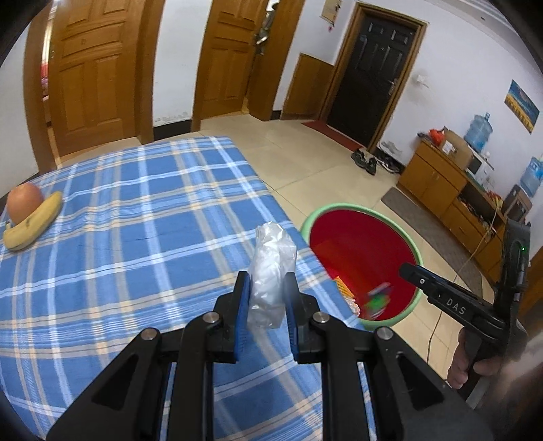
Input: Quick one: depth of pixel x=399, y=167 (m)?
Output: around 2.141 meters
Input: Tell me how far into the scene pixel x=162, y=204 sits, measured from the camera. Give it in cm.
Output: around 25.7 centimeters
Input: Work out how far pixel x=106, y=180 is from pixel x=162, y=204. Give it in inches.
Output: around 5.1 inches
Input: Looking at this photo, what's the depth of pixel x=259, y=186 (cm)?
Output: around 32.4 centimeters
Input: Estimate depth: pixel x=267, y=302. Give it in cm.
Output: around 10.7 centimeters
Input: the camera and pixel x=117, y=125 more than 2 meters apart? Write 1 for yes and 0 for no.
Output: 0
